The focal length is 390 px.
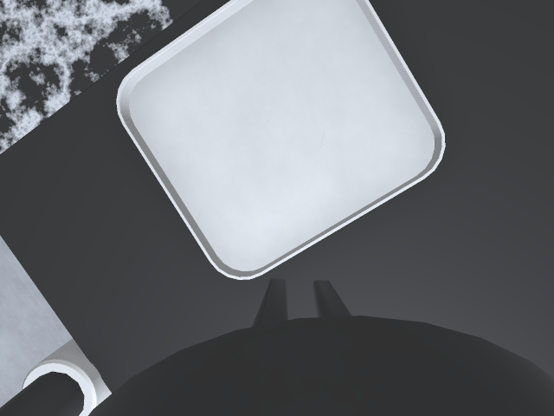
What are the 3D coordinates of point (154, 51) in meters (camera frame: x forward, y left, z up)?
(0.410, 0.130, 0.166)

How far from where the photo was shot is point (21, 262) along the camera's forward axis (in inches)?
17.65

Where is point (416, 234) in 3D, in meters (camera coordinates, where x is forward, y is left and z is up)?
(0.409, -0.147, -0.028)

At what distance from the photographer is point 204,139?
0.41 meters

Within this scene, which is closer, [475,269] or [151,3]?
[475,269]

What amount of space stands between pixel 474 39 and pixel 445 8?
42 mm

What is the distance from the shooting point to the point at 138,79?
16.02 inches

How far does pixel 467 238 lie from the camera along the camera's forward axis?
405mm

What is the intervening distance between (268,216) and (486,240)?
0.23 meters

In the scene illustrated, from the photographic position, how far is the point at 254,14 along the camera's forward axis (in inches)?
15.56

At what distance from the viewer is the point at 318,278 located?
16.62 inches

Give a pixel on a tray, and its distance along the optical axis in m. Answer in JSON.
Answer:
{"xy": [279, 126], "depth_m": 0.405}

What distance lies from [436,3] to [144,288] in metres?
0.43

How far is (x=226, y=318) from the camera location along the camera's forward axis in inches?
17.15

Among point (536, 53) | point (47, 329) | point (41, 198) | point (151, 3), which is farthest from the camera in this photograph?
point (151, 3)

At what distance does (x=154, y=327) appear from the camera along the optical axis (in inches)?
17.46

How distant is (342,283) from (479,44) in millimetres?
279
